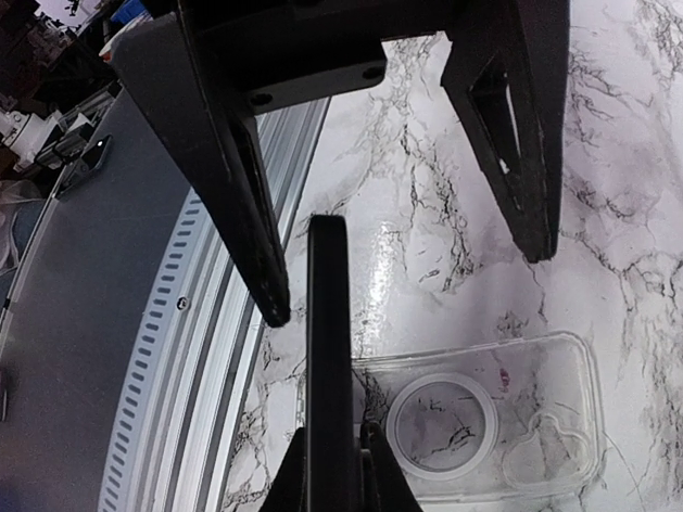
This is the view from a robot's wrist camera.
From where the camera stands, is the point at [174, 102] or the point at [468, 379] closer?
the point at [174, 102]

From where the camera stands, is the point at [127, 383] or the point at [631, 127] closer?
the point at [631, 127]

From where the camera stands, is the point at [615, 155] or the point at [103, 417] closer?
the point at [615, 155]

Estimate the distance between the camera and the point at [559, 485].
13.2 cm

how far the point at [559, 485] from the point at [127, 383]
30.7 cm

